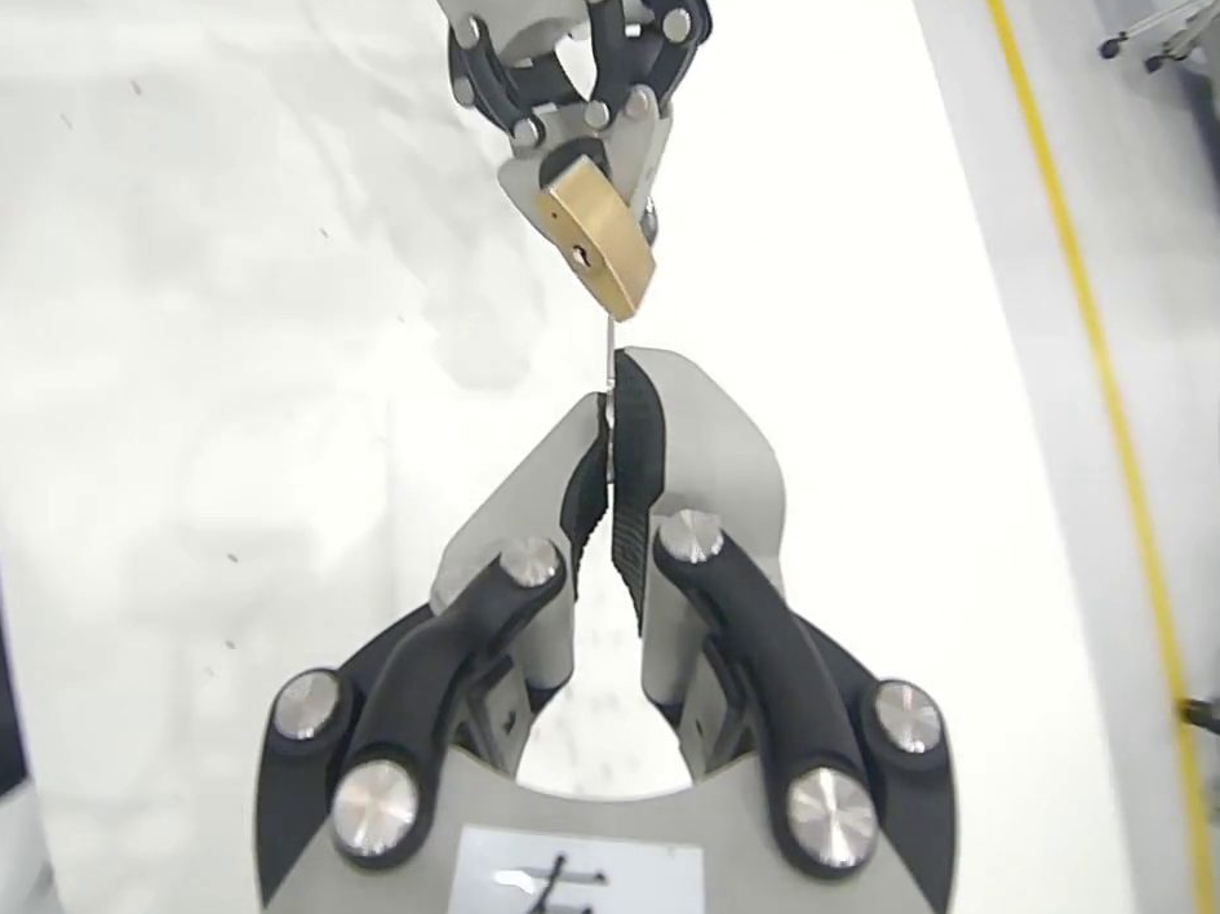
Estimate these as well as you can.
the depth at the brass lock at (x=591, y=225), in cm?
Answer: 18.5 centimetres
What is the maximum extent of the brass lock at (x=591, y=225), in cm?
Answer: 4.5 centimetres
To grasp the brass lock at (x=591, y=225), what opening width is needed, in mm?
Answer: 25 millimetres
